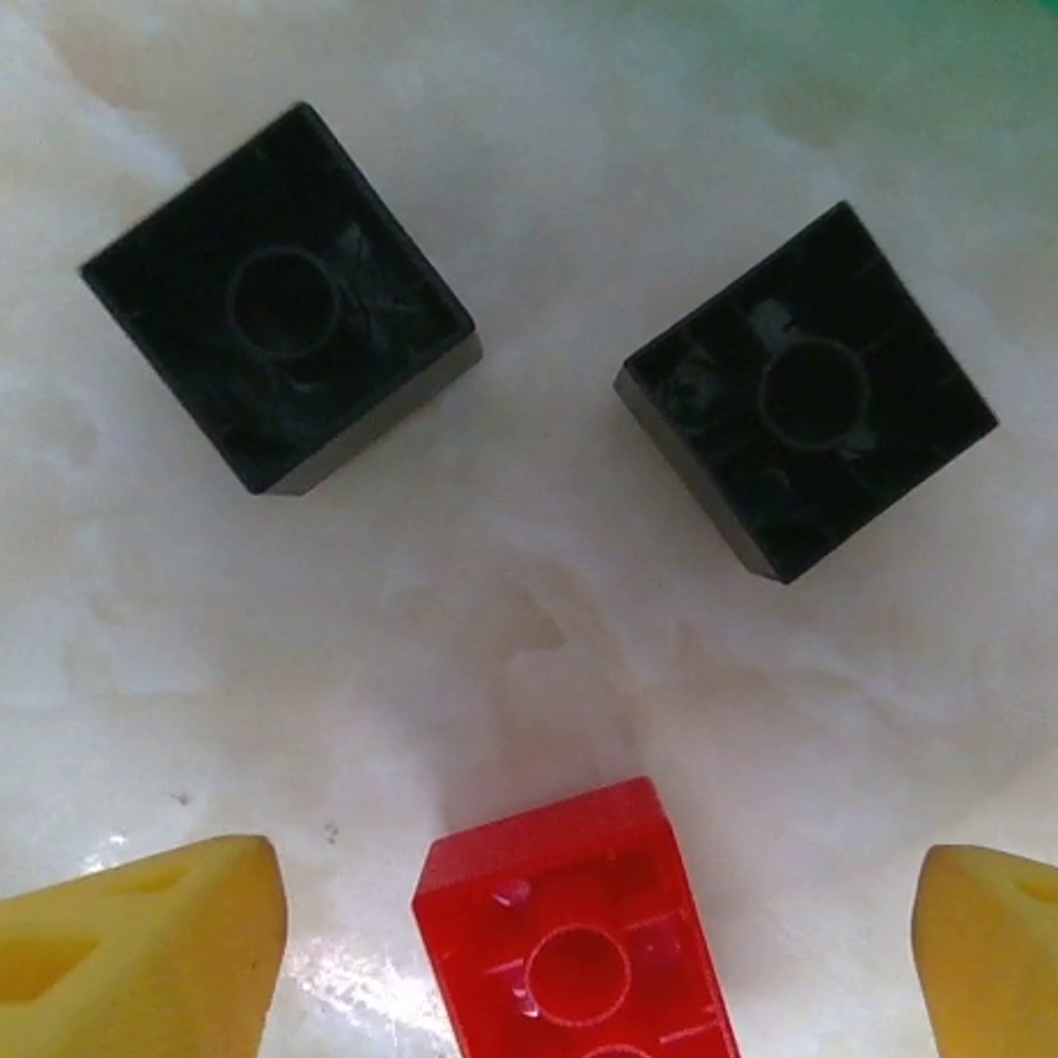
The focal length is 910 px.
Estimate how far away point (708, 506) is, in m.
0.115
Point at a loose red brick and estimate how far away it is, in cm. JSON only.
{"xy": [561, 919], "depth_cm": 10.6}
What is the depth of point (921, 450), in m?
0.106
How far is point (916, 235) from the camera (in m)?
0.127
